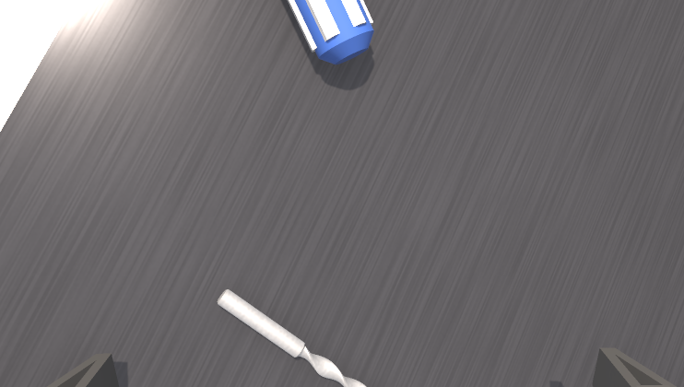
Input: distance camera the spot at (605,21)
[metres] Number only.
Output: 0.163
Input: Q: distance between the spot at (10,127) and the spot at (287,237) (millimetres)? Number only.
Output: 66
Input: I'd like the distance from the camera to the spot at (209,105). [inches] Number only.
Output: 5.3
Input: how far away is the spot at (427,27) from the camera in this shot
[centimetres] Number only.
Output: 14.8
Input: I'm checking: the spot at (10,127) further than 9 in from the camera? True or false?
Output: false
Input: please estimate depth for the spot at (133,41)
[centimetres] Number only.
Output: 13.0
